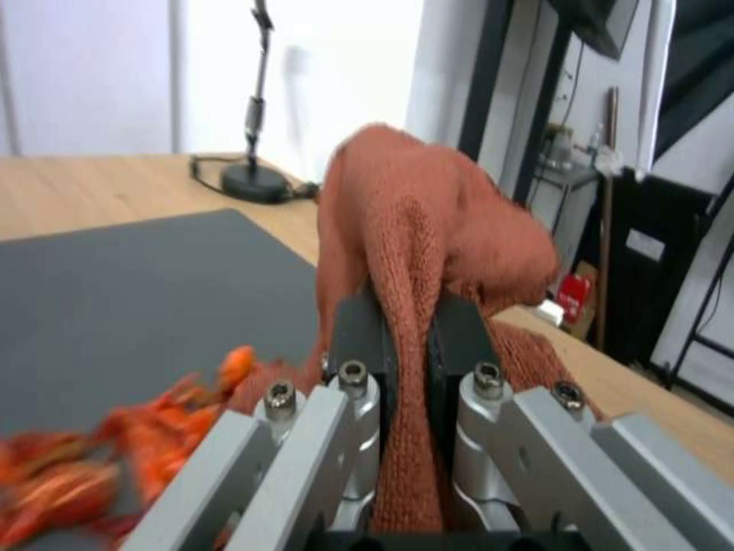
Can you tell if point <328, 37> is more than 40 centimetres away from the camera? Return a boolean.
true

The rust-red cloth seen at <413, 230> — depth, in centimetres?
Around 11.1 centimetres.

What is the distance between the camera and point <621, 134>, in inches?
Its depth is about 88.4 inches.

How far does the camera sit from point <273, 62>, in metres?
I'd say 0.976 metres.

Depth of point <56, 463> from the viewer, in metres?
Looks like 0.265 metres.

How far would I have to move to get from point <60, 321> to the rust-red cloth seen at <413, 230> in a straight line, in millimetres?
It's about 447 millimetres.

